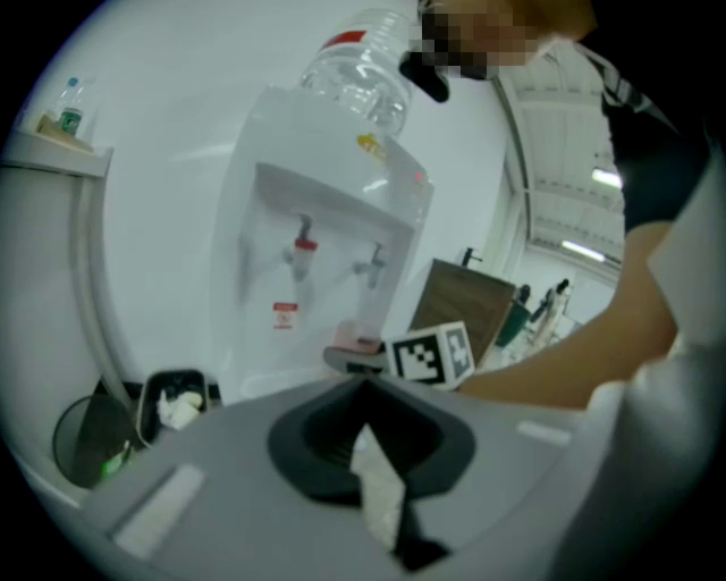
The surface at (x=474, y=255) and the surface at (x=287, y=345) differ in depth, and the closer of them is the surface at (x=287, y=345).
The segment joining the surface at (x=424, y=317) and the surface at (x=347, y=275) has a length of 91.9 cm.
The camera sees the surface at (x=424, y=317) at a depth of 106.7 cm.
